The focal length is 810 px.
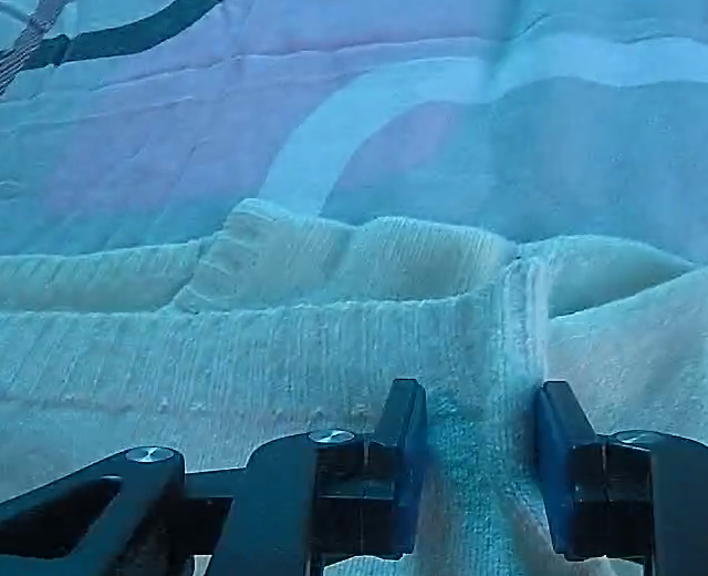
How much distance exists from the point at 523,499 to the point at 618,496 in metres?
0.038

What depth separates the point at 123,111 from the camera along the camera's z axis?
31.1cm

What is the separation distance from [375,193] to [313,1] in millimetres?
121

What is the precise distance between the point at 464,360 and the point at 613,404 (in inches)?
1.38

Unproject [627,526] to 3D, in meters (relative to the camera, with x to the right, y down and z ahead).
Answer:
(0.032, 0.029, 0.092)

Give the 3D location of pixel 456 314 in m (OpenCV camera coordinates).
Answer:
(0.019, 0.005, 0.150)

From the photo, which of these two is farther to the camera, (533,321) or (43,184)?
(43,184)

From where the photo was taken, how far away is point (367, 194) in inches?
9.38

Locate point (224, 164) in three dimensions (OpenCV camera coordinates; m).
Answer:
(-0.043, -0.040, 0.269)

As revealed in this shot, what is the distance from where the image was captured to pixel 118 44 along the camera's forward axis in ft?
1.145

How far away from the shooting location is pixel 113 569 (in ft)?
0.232

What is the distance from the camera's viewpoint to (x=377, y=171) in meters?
0.243

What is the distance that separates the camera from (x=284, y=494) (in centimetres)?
8.5

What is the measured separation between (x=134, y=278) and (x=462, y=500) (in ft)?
0.454

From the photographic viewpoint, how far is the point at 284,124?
0.893 feet

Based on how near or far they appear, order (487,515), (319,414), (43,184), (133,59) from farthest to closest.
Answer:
1. (133,59)
2. (43,184)
3. (319,414)
4. (487,515)

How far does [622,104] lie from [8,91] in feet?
0.906

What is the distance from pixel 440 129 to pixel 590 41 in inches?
2.37

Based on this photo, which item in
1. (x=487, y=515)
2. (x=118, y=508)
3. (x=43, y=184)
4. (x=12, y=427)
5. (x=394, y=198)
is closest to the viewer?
(x=118, y=508)

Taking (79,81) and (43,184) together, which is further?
(79,81)

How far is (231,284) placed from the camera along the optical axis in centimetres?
22.1

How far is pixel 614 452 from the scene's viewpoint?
3.72 inches

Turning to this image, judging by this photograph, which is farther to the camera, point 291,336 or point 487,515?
point 291,336
